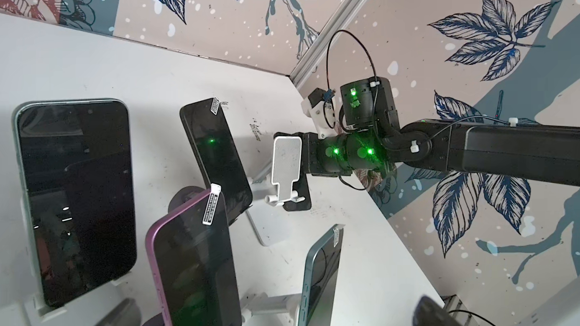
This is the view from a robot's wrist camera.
1. If I put my fingers on the left side of the purple phone located at column 189, row 247, from the camera's view, are they between the purple phone located at column 189, row 247 and the blue-edged phone located at column 323, row 260?
No
2. After an up-down flip of the picture, where would the blue-edged phone located at column 323, row 260 sit relative to the purple phone located at column 189, row 247: left or right?
Right
